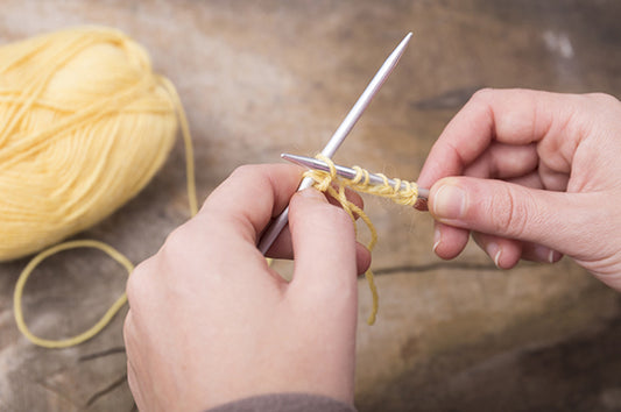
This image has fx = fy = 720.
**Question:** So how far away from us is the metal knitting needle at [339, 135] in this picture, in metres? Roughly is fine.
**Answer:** About 0.29m

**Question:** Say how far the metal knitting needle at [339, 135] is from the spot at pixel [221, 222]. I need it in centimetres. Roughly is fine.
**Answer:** About 7cm

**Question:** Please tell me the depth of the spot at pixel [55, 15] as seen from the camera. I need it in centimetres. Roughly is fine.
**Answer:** About 42cm

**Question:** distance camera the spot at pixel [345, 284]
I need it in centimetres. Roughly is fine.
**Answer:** About 23cm

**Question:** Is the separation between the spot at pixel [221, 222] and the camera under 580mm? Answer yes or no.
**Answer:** Yes

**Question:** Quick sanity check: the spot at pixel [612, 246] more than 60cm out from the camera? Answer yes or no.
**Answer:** No

